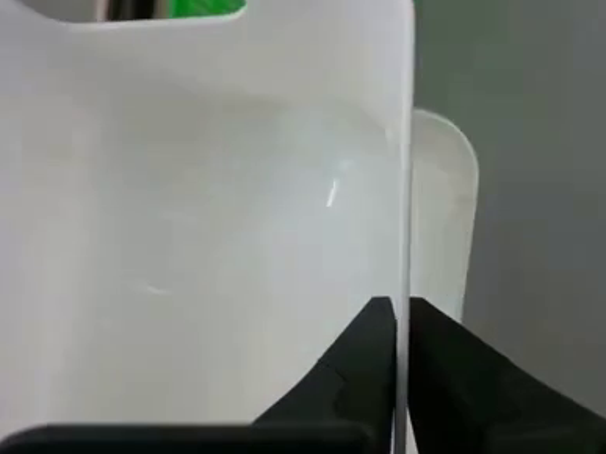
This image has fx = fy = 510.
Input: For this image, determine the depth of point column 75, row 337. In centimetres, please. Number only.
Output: 21.8
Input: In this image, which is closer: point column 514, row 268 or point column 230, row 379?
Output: point column 230, row 379
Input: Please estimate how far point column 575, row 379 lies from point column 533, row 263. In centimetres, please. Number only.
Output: 5.9
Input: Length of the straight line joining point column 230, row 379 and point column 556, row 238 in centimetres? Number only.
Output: 16.5
